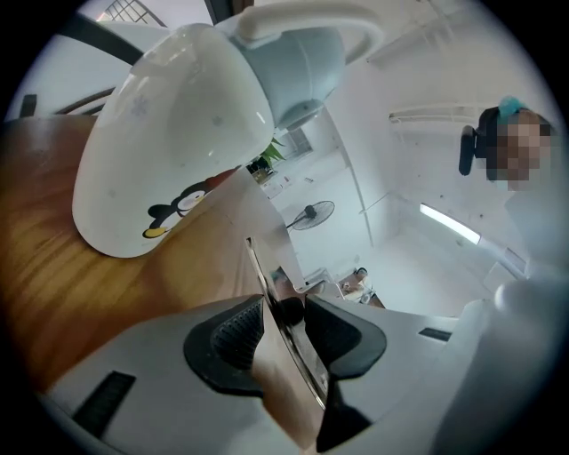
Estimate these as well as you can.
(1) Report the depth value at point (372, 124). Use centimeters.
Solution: 186
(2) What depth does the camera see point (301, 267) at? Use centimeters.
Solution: 318
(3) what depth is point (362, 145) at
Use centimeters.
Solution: 202
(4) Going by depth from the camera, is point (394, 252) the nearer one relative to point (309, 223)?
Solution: no
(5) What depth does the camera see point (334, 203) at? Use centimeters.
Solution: 251
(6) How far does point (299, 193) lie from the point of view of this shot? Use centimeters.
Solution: 256
